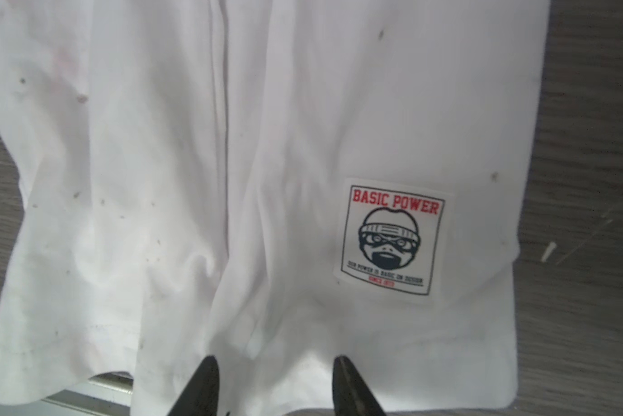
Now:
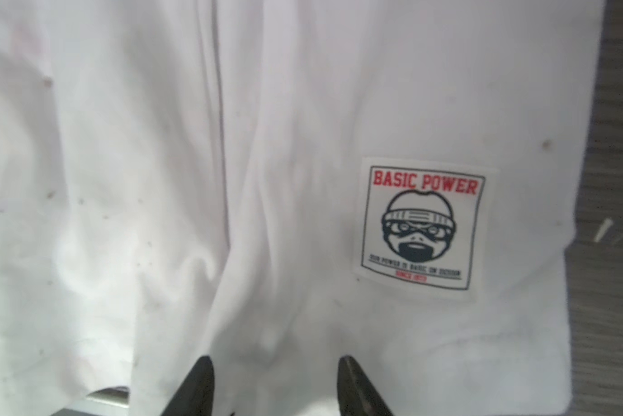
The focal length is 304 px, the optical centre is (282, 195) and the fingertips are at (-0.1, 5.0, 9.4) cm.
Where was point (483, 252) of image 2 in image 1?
[442, 263]
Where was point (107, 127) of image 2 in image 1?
[128, 141]
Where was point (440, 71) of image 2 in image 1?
[412, 111]
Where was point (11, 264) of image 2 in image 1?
[38, 252]
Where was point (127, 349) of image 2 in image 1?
[131, 336]
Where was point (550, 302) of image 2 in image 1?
[499, 311]
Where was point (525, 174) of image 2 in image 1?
[481, 200]
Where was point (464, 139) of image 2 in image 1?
[429, 167]
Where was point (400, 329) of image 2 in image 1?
[372, 328]
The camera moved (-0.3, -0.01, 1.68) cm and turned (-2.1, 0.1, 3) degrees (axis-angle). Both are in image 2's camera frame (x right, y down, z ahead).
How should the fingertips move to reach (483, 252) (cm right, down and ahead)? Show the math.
Same point in image 1: (442, 263)
Lens distortion: small
Corrected for the turn = (442, 263) rotated by (2.1, -0.1, -3) degrees = (443, 243)
Shift in x = 443 - 483 = -40 px
Pixels from centre = 443 - 282 = 161 px
Depth = (focal length * move right - pixels from centre * move ahead) / shift = (304 * (-0.3) - 161 * 1.68) / (-40) = (-91.2 - 270.48) / (-40) = -361.68 / (-40) = 9.0 cm
Right of the camera = (x - centre x) * depth / focal length = (483 - 282) * 9.0 / 304 = 6.0 cm
Down from the camera = (y - centre y) * depth / focal length = (252 - 195) * 9.0 / 304 = 1.7 cm
Offset = (right, down, depth) - fingertips = (6.0, 1.7, 9.0) - (-0.1, 5.0, 9.4) = (6.1, -3.3, -0.4) cm
Is that point where the fingertips would close? no
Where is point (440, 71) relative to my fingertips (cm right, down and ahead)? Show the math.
Same point in image 1: (412, 111)
Lens distortion: small
Corrected for the turn = (412, 111) rotated by (2.1, -0.1, -3) degrees = (408, 92)
Shift in x = 408 - 440 = -32 px
Pixels from centre = 408 - 282 = 126 px
Depth = (focal length * move right - pixels from centre * move ahead) / shift = (304 * (-0.3) - 126 * 1.68) / (-32) = (-91.2 - 211.68) / (-32) = -302.88 / (-32) = 9.5 cm
Right of the camera: about 5.0 cm
Down from the camera: about -3.6 cm
Offset = (right, down, depth) - fingertips = (5.0, -3.6, 9.5) - (-0.1, 5.0, 9.4) = (5.1, -8.6, 0.1) cm
Is that point where the fingertips would close? no
